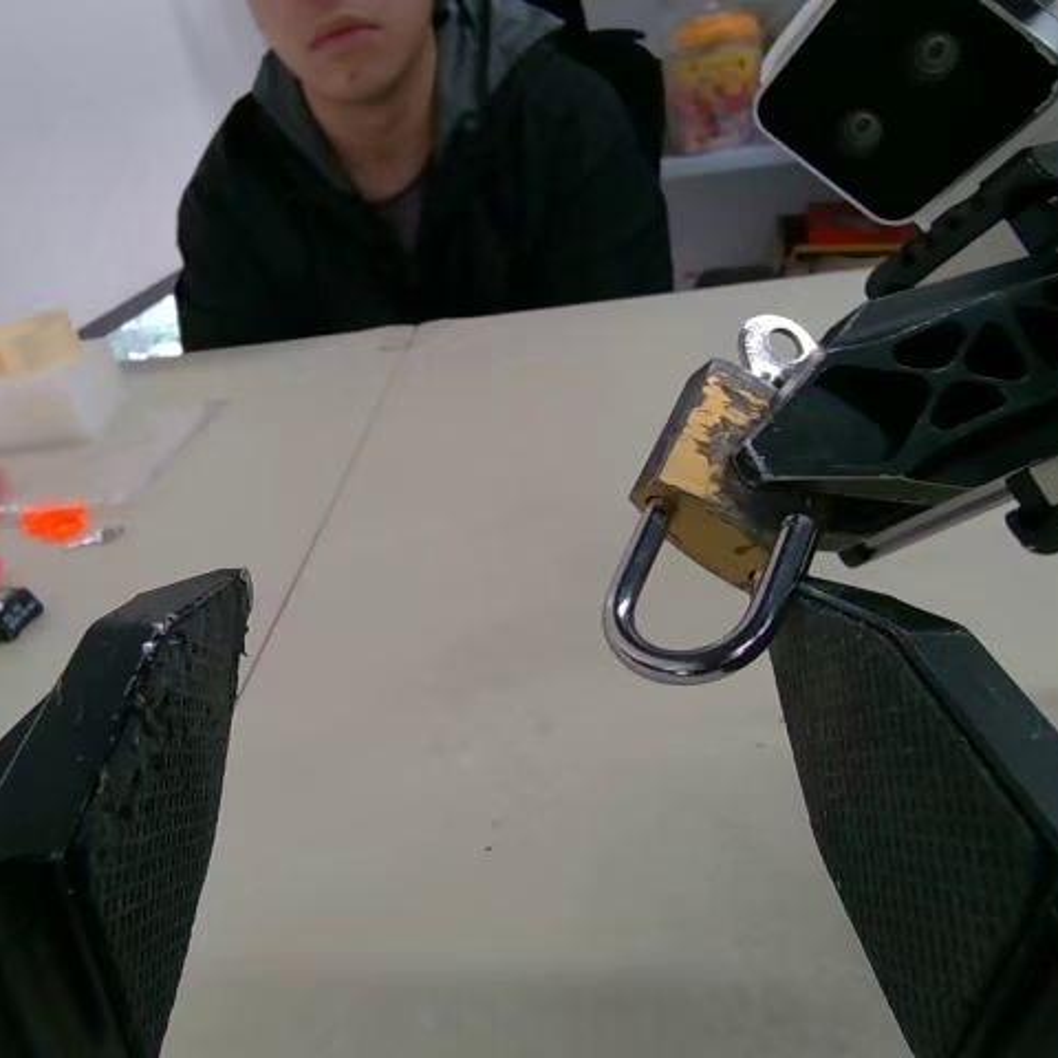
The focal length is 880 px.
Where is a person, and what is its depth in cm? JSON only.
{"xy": [422, 199], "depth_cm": 80.0}
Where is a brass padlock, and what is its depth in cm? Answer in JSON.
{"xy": [708, 474], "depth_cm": 10.1}
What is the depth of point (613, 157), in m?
0.796
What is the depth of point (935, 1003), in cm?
6.8
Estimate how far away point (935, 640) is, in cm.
7.3
